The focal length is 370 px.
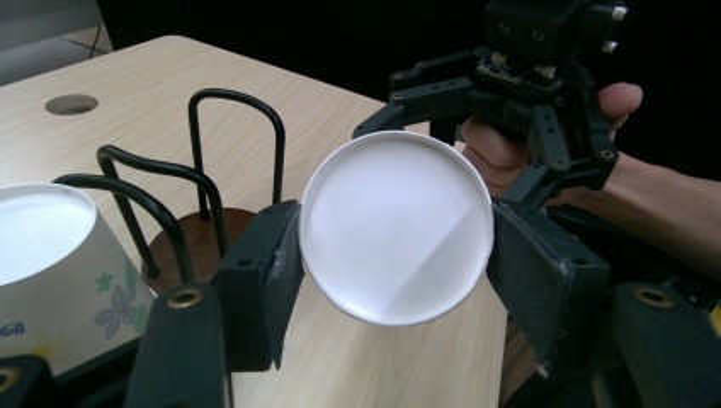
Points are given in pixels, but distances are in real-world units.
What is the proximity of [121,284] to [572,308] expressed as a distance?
164 millimetres

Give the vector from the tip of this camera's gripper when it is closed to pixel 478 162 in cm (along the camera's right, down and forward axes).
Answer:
(6.9, -3.4, 13.3)

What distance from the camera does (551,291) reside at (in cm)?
7.2

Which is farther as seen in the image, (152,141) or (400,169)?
(152,141)

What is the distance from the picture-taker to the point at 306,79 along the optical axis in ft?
1.854

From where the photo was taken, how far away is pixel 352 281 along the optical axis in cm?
9.2

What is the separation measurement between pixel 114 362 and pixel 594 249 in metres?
0.441

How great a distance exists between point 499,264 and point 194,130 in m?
0.234

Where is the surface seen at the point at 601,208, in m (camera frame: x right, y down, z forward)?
(0.196, 0.004, 0.296)

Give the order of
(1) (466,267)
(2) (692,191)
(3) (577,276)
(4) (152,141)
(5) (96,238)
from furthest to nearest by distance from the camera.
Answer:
(4) (152,141) > (2) (692,191) > (5) (96,238) > (1) (466,267) > (3) (577,276)

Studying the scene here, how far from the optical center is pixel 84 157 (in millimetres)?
358

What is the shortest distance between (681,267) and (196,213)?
45.7 cm

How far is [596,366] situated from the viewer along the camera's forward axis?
69mm

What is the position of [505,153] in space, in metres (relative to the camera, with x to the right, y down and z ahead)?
(0.091, -0.031, 0.227)

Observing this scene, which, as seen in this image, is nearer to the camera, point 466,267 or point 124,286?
point 466,267

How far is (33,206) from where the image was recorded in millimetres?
144

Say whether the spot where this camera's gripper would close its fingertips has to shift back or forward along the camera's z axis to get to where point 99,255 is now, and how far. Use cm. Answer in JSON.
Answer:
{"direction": "forward", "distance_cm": 2.7}

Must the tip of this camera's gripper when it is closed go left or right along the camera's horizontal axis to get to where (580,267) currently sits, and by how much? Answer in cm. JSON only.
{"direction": "right", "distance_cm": 3.0}

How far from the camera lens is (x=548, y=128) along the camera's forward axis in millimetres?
184

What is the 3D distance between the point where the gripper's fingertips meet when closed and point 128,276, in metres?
0.124

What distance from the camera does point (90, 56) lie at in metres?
1.610

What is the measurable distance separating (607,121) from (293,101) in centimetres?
40.2

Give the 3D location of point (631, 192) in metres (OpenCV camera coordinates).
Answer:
(0.212, -0.008, 0.283)

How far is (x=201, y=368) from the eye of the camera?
0.171 feet

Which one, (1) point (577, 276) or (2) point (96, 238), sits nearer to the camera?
(1) point (577, 276)

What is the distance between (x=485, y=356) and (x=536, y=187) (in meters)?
0.163

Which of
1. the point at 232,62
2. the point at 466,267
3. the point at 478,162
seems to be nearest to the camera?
the point at 466,267
